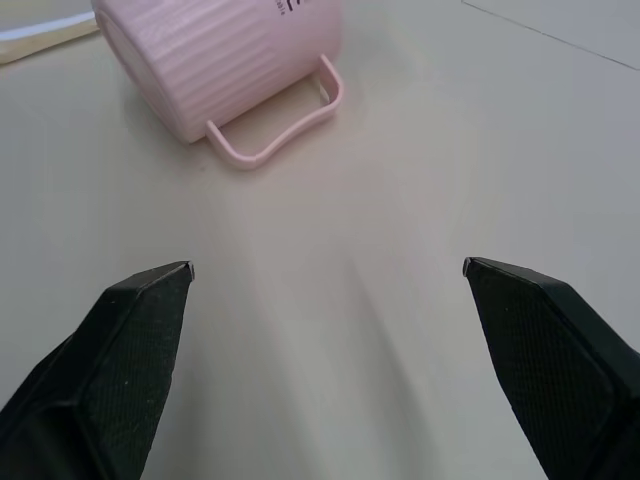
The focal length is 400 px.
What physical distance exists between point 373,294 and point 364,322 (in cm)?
1.4

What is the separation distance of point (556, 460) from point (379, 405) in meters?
0.091

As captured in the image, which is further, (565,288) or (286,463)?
(286,463)

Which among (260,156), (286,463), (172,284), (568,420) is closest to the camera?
(568,420)

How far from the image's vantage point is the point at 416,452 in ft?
0.467

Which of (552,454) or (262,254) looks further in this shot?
(262,254)

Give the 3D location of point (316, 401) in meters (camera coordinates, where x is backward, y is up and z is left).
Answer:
(-0.153, -0.063, -0.001)

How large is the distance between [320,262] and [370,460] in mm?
84

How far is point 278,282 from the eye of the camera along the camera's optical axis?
180 mm

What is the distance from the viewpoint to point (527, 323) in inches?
2.91

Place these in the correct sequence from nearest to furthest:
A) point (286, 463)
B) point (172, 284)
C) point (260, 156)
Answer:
point (172, 284), point (286, 463), point (260, 156)

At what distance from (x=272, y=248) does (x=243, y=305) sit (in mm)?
31

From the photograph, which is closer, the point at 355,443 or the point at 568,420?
the point at 568,420

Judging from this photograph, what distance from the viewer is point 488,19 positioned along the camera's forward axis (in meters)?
0.294

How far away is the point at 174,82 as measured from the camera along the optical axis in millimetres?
172

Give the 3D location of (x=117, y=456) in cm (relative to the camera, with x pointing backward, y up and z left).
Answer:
(-6.1, -3.4, 3.1)

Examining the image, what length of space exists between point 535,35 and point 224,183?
25.3 centimetres

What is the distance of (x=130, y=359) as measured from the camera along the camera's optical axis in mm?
67

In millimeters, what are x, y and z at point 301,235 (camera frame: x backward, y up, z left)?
(-193, 2, 6)

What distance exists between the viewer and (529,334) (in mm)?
73

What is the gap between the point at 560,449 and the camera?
0.065 meters

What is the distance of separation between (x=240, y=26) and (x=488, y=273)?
0.500ft

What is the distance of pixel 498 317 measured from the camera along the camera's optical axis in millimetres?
86
